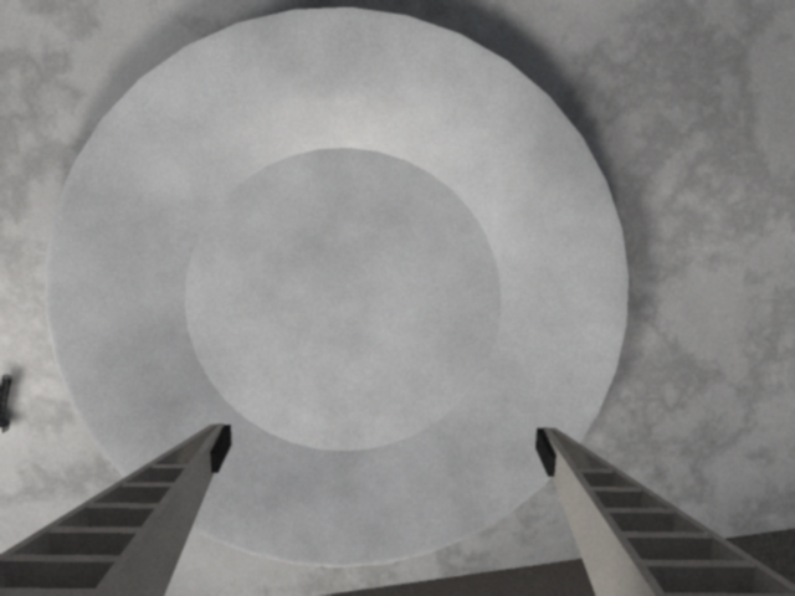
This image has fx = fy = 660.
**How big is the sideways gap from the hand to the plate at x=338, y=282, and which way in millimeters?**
left by 21

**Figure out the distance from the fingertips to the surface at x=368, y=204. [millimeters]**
133

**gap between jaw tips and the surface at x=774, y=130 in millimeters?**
229

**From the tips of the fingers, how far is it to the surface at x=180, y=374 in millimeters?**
152

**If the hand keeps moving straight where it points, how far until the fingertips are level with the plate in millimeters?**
124

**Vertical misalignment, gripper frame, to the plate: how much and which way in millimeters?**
up by 10

